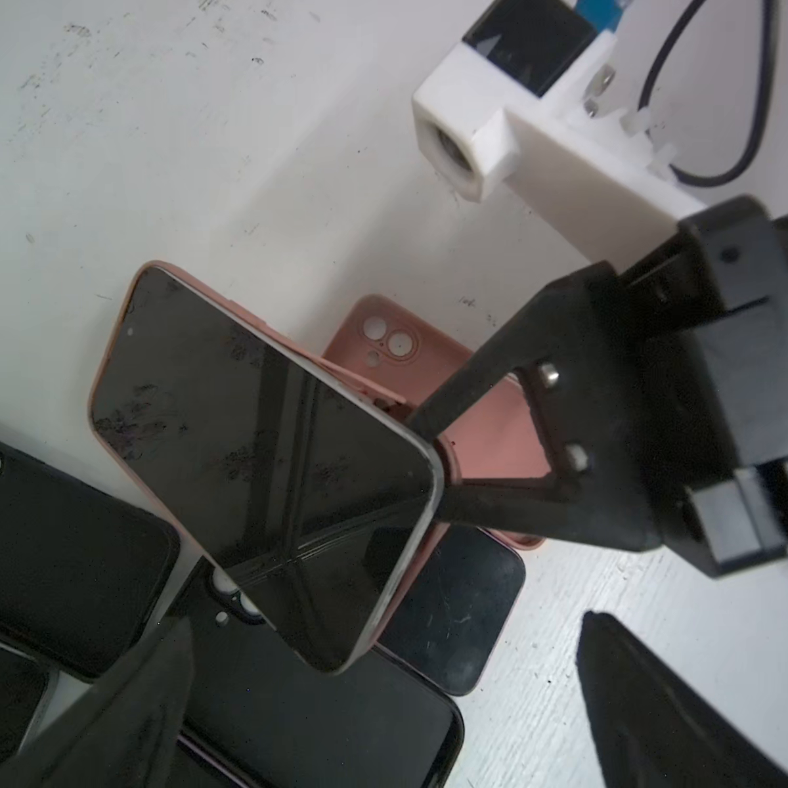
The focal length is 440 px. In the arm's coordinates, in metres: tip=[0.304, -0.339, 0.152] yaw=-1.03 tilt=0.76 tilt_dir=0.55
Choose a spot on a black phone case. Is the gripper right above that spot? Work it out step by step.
Black phone case: at (46, 559)
Going straight down, the gripper lands at: (392, 615)
Gap right in the image ≈ -0.177 m
Gap up in the image ≈ 0.010 m
Image right, in the arm's axes = (cos(yaw), sin(yaw)) = (cos(-1.03), sin(-1.03)) = (0.515, -0.857)
Image up, in the arm's axes = (-sin(yaw), cos(yaw)) = (0.857, 0.515)
Move = gap right * image right + gap up * image up = -0.177 * (0.515, -0.857) + 0.010 * (0.857, 0.515) = (-0.083, 0.157) m
New position = tip + move = (0.304, -0.339) + (-0.083, 0.157) = (0.221, -0.182) m
Length of the move = sqrt((-0.083)^2 + 0.157^2) = 0.178 m
Lined up (within 0.02 m)? 0.178 >= 0.02, so no
